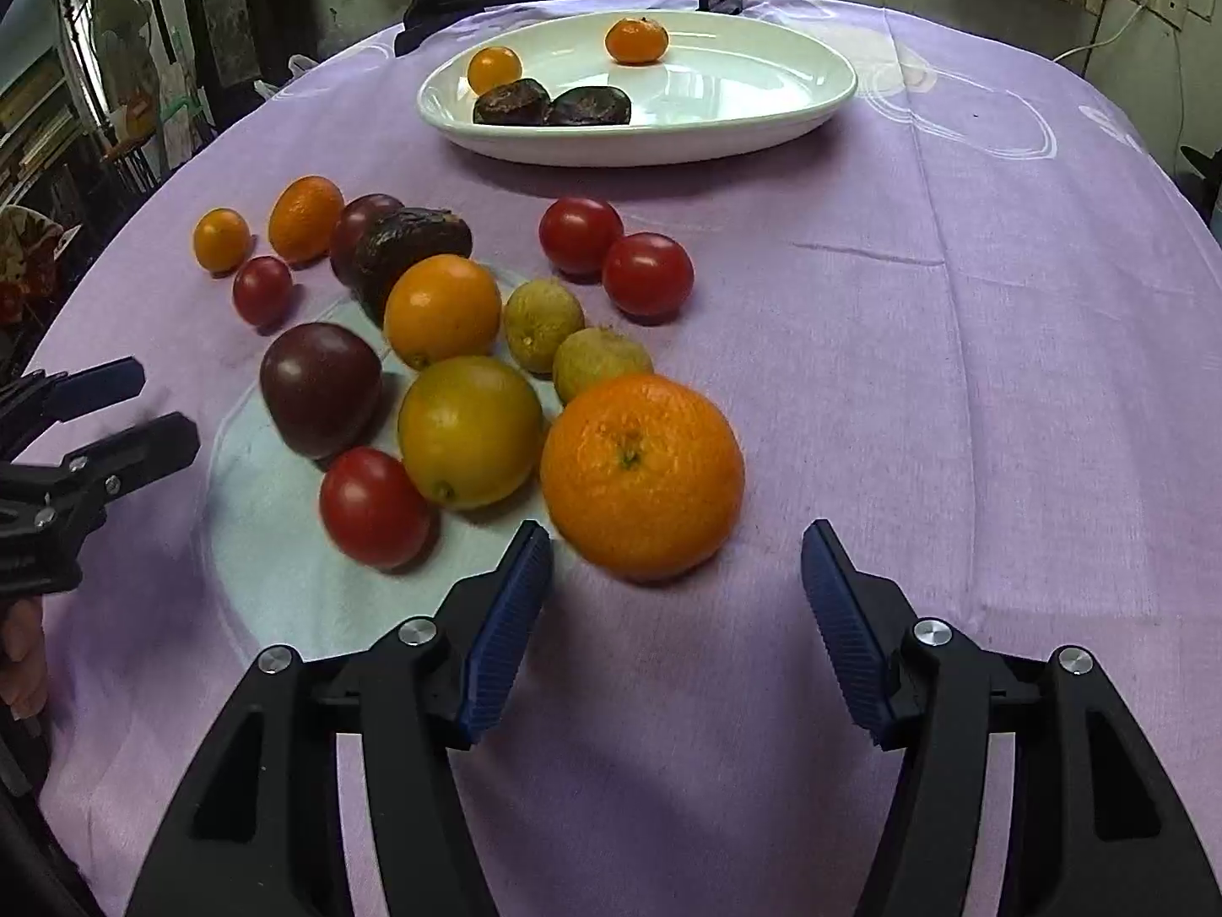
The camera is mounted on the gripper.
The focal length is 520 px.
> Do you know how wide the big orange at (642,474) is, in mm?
The big orange at (642,474): about 44 mm.
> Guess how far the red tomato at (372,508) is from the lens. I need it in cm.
Close to 10.6 cm.
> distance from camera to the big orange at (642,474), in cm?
9.8 cm or so.
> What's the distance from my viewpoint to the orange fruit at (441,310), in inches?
The camera is 5.4 in from the orange fruit at (441,310).
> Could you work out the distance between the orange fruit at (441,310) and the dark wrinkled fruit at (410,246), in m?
0.032 m or so.
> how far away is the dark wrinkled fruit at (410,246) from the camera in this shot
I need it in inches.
It's 5.8 in away.
